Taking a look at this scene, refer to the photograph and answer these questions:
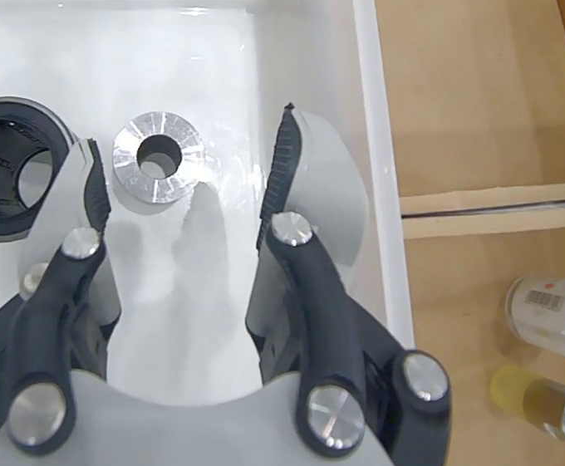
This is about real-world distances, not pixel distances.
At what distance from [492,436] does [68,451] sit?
261 millimetres

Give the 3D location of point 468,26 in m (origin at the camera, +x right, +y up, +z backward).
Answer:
(0.120, 0.130, -0.252)

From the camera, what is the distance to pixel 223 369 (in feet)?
0.720

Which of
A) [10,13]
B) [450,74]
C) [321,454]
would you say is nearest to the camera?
[321,454]

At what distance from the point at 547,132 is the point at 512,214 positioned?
0.126 metres

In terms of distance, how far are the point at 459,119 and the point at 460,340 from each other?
12.6cm

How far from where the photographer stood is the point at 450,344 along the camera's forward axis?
0.251m

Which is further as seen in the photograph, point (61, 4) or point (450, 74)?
point (450, 74)

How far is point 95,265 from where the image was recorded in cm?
8.2

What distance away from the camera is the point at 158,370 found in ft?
0.688

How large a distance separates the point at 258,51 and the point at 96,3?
0.096m

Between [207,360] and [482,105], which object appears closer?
[207,360]

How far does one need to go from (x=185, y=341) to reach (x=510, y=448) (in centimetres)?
19.3

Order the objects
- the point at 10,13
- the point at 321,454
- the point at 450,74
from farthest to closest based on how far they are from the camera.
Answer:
the point at 450,74, the point at 10,13, the point at 321,454

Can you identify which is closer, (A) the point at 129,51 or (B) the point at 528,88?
(A) the point at 129,51

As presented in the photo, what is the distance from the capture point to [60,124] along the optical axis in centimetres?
12.5

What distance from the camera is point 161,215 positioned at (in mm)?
206

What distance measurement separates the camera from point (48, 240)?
0.286 ft

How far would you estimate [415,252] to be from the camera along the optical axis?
0.244 meters

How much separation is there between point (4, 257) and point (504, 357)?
278 mm

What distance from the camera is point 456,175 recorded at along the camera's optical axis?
250 millimetres

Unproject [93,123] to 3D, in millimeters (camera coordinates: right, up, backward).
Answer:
(-100, 56, -192)

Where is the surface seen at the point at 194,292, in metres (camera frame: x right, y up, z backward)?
(-0.047, -0.031, -0.213)
